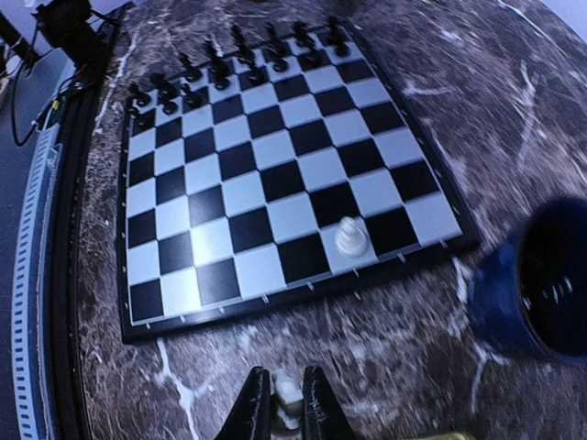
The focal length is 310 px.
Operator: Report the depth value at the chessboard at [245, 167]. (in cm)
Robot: About 25.0 cm
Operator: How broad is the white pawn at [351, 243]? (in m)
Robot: About 0.024 m
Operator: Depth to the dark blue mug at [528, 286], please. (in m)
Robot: About 0.174 m
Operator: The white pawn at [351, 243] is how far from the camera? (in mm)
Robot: About 203 mm
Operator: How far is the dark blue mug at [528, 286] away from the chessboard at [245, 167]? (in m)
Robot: About 0.237 m
